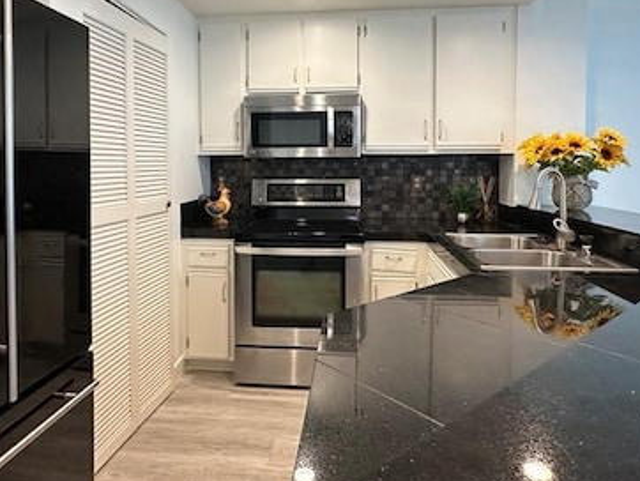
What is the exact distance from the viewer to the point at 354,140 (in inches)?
120

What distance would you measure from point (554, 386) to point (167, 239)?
2427mm

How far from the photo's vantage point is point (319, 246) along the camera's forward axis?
292 centimetres

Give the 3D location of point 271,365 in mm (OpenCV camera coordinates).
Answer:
(-301, 721, 3015)

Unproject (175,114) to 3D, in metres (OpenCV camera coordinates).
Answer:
(-0.87, -0.77, 2.82)

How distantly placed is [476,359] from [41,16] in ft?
4.61

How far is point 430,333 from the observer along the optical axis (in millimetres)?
1248

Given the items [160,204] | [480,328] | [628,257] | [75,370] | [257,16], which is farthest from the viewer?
[257,16]

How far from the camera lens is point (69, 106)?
1.41 m

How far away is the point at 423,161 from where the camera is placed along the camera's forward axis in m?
3.45

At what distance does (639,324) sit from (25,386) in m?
1.41

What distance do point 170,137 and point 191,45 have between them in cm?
75

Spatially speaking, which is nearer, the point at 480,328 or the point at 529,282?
the point at 480,328

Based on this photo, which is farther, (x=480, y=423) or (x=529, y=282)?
(x=529, y=282)

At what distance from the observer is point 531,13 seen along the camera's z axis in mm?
2974

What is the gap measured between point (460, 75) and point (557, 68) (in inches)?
22.9

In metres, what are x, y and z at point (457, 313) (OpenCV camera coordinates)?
(0.37, 0.19, 1.40)

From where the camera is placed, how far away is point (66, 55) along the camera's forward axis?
4.51 feet

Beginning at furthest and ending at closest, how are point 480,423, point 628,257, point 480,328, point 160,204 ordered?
point 160,204, point 628,257, point 480,328, point 480,423

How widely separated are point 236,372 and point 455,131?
2047 mm

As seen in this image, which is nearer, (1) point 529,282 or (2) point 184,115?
(1) point 529,282

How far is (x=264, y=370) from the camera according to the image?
3.02 m

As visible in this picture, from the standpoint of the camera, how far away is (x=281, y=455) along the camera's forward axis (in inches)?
92.2
